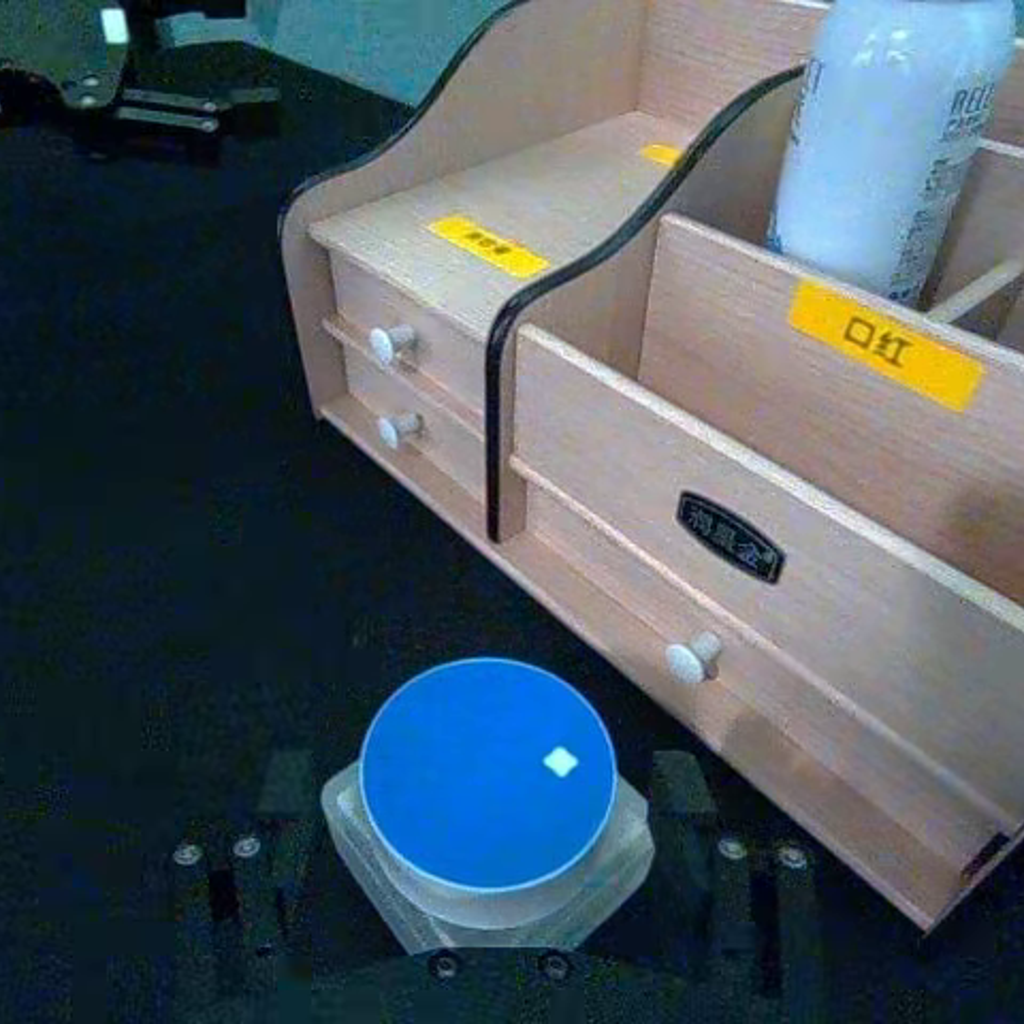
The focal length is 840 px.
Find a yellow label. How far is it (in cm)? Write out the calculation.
Position in the image: (901, 353)
Opposite edges: (793, 299), (976, 391)
Size in pixels = sqrt((976 - 793)**2 + (391 - 299)**2) = 205 px
Physical size ~ 5.0 cm
Depth = focal length * physical size / size in pixels = 840 * 5.0 / 205 = 20.5 cm
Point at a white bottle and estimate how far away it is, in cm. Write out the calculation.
Position in the image: (905, 73)
Opposite edges: (803, 93), (972, 157)
Size in pixels = sqrt((972 - 803)**2 + (157 - 93)**2) = 181 px
Physical size ~ 4.4 cm
Depth = focal length * physical size / size in pixels = 840 * 4.4 / 181 = 20.4 cm
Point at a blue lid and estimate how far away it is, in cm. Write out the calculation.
Position in the image: (487, 758)
Opposite edges: (361, 775), (615, 775)
Size in pixels = 615 - 361 = 254 px
Physical size ~ 5.2 cm
Depth = focal length * physical size / size in pixels = 840 * 5.2 / 254 = 17.2 cm
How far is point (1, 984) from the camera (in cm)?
20.0
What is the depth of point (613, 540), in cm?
24.0
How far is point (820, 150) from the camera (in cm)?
21.0
